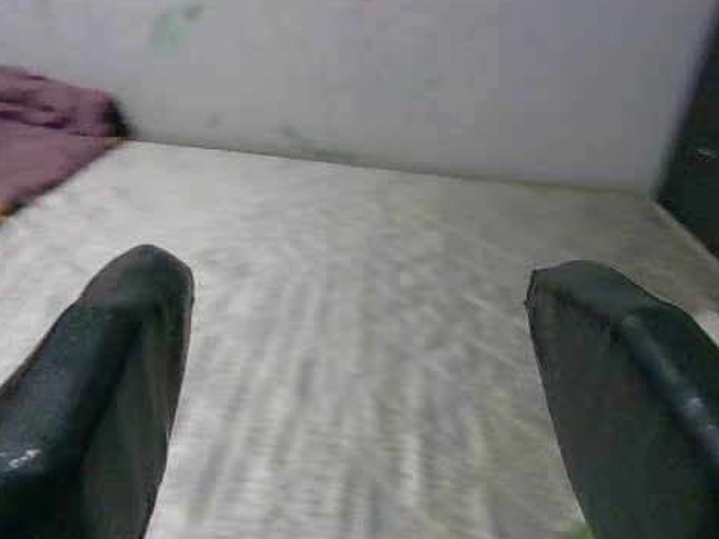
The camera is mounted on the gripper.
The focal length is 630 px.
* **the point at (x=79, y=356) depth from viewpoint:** 6.4 cm.
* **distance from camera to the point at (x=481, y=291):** 97.2 cm.
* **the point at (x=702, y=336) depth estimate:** 7.5 cm.
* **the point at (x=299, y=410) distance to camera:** 69.9 cm.
